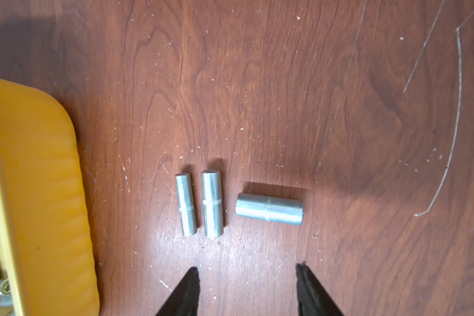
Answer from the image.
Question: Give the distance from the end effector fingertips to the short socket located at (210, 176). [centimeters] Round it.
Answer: 8 cm

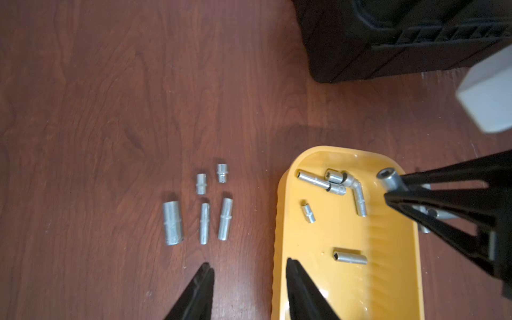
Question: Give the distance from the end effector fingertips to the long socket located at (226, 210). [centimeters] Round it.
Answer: 14 cm

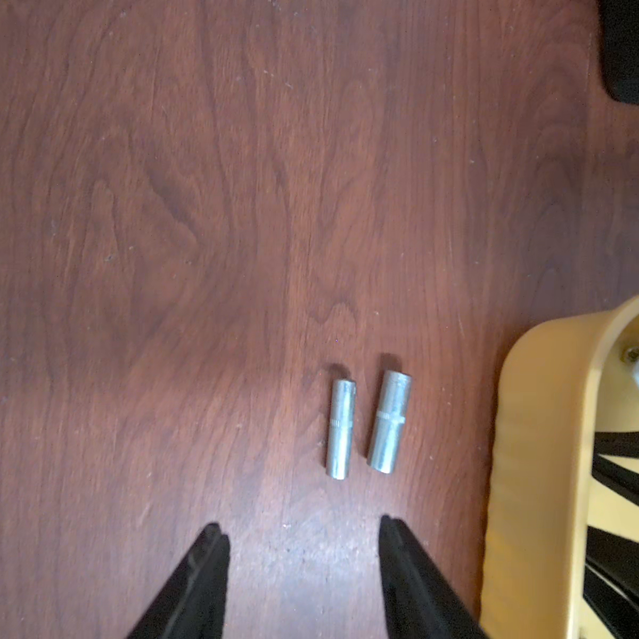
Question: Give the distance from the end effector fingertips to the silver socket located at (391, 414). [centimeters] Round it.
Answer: 10 cm

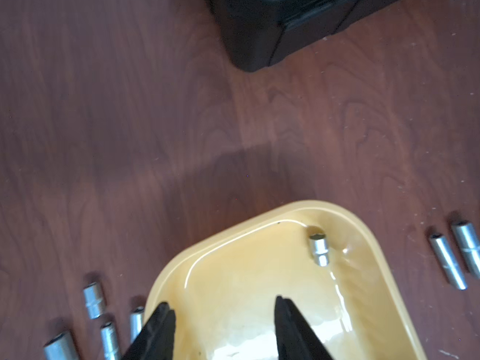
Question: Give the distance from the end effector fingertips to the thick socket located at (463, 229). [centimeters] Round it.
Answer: 25 cm

